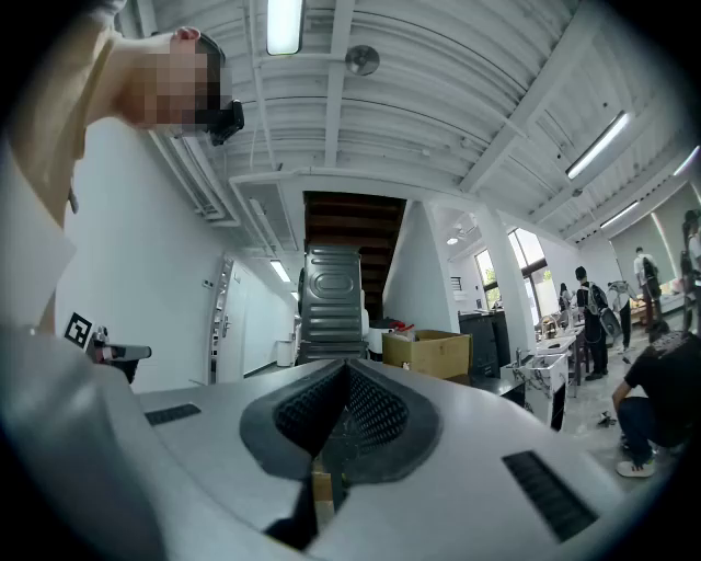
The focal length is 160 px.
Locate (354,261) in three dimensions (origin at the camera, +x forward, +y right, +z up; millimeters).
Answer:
(1468, 52, 161)

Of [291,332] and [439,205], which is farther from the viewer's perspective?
[291,332]

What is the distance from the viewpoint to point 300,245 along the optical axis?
9.243ft

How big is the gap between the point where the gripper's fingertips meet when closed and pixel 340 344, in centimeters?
120.4

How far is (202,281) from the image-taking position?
183.5cm

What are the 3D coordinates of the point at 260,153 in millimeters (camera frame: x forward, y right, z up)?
(1408, -948, 1349)

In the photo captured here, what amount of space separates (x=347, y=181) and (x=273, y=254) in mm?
2065

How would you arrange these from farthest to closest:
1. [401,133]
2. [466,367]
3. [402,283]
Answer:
[402,283] → [401,133] → [466,367]

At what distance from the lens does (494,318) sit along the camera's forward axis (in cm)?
155.9

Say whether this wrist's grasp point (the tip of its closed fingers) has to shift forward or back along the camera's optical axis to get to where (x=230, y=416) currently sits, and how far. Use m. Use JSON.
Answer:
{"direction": "back", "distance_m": 0.065}

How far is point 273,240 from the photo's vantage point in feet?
8.224

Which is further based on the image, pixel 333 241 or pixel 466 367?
pixel 333 241

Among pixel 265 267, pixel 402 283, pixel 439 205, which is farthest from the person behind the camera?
pixel 265 267

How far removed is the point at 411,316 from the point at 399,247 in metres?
1.029

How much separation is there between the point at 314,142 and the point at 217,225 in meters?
1.685

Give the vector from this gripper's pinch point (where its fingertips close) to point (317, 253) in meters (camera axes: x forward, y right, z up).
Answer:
(1.343, -0.272, 0.282)

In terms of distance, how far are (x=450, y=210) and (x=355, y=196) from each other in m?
3.415

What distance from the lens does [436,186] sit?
1.619 meters

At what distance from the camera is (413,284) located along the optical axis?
6.698 ft

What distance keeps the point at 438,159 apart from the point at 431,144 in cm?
23.3

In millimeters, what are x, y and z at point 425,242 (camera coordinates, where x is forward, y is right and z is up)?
(1785, 886, 422)

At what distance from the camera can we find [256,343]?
339.6cm

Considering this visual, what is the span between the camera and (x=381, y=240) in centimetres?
237.2

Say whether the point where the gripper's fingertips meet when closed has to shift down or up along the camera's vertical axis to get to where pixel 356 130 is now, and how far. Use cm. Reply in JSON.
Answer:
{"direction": "up", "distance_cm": 146.6}

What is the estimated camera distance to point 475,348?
1.395 m

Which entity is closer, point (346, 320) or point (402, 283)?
point (346, 320)

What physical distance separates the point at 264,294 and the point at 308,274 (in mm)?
3223
